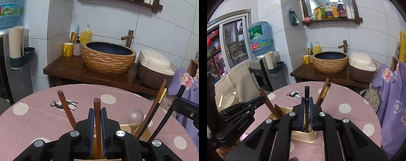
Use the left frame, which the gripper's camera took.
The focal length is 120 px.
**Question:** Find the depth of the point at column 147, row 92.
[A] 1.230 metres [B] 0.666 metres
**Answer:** B

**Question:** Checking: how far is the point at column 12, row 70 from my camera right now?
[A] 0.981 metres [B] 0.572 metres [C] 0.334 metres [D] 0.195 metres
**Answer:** B

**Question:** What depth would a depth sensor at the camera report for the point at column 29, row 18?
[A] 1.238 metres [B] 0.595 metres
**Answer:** B

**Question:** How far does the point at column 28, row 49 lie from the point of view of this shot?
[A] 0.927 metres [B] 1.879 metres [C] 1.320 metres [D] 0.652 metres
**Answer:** D

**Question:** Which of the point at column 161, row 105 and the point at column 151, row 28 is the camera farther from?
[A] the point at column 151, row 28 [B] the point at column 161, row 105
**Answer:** A

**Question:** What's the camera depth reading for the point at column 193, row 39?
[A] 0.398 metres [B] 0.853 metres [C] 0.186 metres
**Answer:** B

